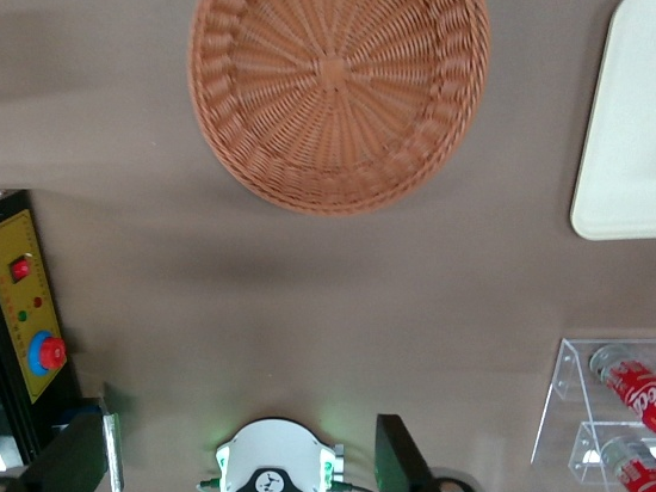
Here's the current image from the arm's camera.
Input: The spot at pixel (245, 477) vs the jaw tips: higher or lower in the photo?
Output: lower
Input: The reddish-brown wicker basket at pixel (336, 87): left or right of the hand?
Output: right
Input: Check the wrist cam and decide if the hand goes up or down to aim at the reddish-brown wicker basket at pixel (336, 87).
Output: up
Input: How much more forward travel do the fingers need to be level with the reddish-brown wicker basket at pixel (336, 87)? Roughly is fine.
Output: 0.37 meters
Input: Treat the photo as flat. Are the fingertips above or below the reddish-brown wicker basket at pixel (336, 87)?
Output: below
